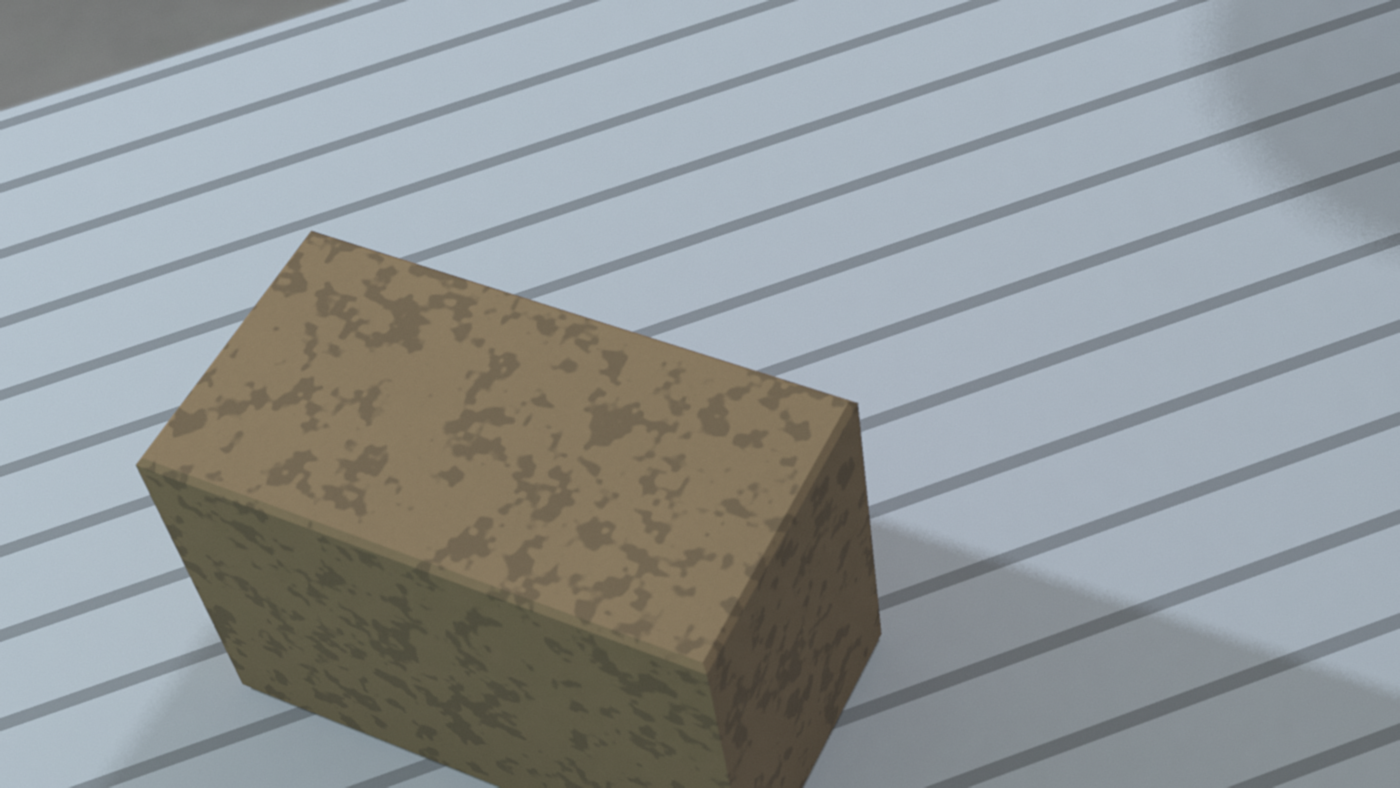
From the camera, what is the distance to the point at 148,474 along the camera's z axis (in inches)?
11.56

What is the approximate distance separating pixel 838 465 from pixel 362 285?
6.5 cm

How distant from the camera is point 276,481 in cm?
28.8

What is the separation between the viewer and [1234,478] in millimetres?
335

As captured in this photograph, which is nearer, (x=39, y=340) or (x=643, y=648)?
(x=643, y=648)

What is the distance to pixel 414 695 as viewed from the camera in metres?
0.308

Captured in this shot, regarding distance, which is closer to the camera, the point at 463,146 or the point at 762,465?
the point at 762,465

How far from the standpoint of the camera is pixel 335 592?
11.60 inches

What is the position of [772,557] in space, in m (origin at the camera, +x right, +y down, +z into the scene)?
(0.008, 0.018, 0.275)

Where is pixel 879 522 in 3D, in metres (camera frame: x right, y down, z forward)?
(0.025, 0.018, 0.337)

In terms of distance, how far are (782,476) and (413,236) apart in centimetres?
11.8

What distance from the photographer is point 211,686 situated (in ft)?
1.093

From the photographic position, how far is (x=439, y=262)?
1.235 ft

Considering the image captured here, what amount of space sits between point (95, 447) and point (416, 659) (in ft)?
0.283

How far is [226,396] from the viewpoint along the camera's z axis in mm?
297

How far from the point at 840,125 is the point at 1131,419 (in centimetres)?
7.2

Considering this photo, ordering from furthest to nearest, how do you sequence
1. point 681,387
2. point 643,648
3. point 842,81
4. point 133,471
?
point 842,81 > point 133,471 > point 681,387 > point 643,648
